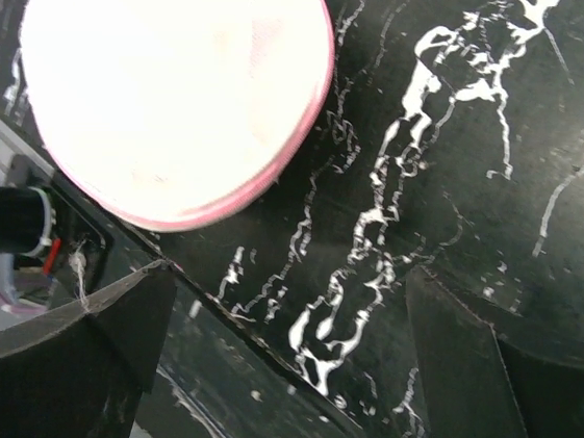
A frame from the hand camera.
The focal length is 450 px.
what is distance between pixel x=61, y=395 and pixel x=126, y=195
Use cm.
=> 13.9 cm.
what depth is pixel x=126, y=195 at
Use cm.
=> 21.1 cm.
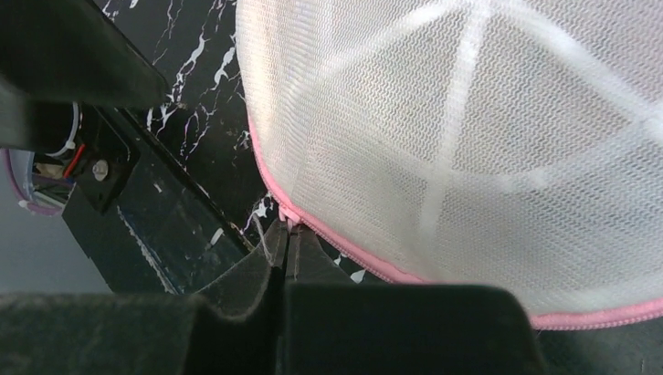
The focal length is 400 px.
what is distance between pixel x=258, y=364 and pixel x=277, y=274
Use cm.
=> 3.5 cm.
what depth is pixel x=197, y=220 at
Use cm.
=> 29.3 cm.
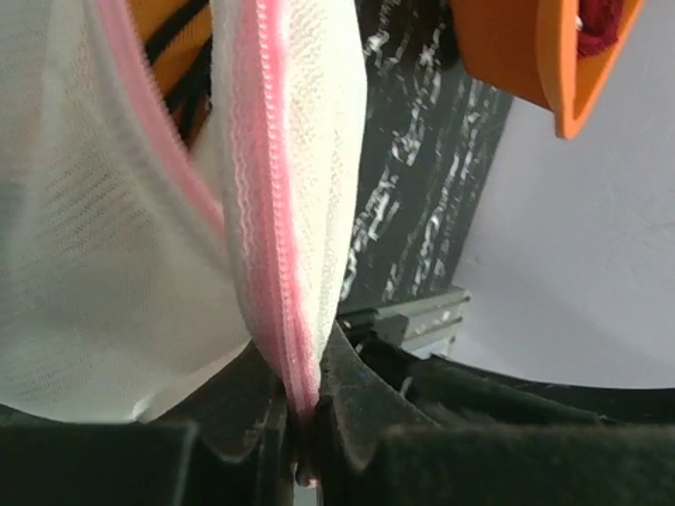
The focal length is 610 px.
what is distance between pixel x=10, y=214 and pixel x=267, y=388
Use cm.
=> 8.3 cm.
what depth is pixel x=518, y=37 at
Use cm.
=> 42.4 cm.
